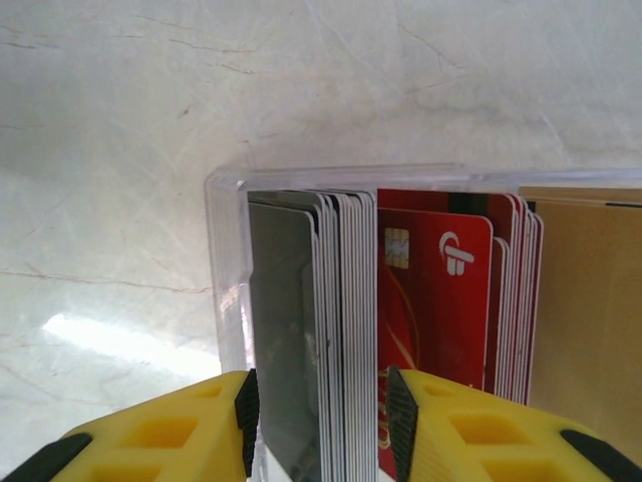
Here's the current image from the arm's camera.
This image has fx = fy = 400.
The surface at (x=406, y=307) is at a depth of 10.9 cm.
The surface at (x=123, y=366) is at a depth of 15.5 cm.
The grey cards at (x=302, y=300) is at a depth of 9.5 cm.
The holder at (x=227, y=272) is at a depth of 15.1 cm.
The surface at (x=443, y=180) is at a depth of 14.9 cm.
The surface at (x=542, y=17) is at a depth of 14.1 cm.
